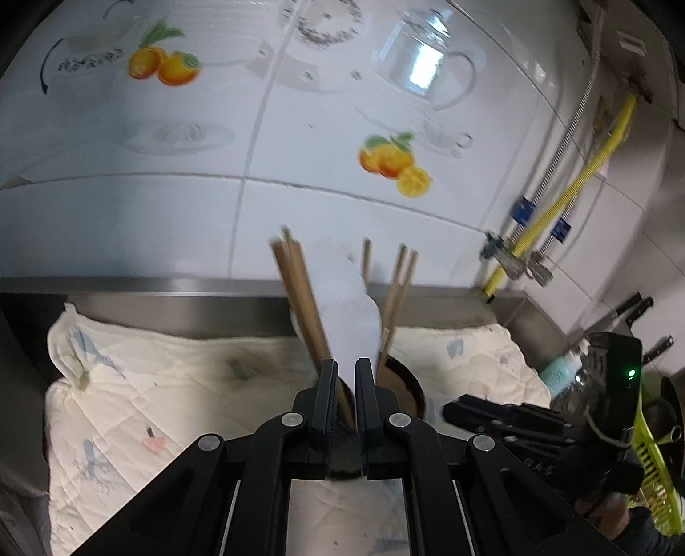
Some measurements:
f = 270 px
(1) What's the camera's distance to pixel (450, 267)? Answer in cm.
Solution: Roughly 40.7 centimeters
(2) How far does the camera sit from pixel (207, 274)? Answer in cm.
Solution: Roughly 26.1 centimeters
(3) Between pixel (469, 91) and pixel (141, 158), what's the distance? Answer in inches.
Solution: Roughly 12.9 inches
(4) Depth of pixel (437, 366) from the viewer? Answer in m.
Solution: Roughly 0.420 meters
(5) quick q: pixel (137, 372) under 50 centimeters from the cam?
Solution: Yes
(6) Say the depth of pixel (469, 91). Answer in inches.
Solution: Roughly 8.9 inches
